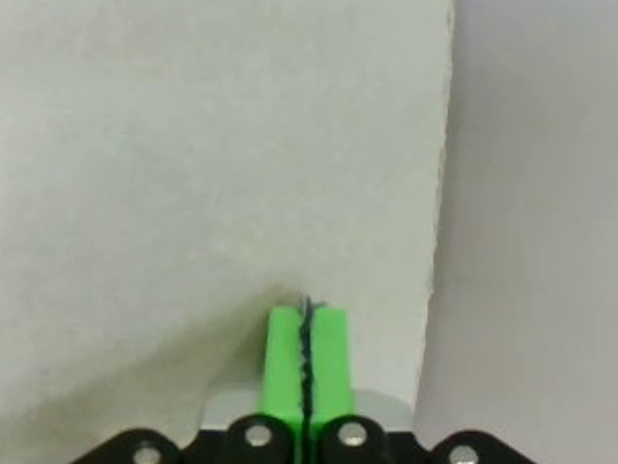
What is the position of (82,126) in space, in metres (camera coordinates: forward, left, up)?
(0.113, 0.036, 0.017)

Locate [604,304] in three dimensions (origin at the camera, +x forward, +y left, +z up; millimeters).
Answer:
(211, -90, -23)

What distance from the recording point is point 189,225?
133mm

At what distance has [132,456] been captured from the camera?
0.324 feet

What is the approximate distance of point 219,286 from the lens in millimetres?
141

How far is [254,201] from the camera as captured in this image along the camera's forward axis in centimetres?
14.0

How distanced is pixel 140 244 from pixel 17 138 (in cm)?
3.0

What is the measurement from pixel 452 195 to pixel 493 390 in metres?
0.067

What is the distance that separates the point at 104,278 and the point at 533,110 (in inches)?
4.87

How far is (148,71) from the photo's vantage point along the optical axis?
11.8 centimetres

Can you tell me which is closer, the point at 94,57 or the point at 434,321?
the point at 94,57

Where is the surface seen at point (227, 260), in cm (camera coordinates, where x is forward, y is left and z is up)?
(14.0, 1.5, -0.6)

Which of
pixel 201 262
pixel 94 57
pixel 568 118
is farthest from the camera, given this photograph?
pixel 568 118

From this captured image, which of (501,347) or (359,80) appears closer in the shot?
(359,80)

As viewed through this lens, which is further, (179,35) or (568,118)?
(568,118)

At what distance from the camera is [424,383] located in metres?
0.225

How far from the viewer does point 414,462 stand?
10.4 centimetres

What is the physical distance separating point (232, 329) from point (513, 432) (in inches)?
5.00

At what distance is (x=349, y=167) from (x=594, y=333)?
4.33 inches

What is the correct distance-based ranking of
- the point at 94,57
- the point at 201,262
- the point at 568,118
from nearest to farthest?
the point at 94,57 < the point at 201,262 < the point at 568,118

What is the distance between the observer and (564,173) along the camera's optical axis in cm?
19.7

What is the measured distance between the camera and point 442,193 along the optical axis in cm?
20.0
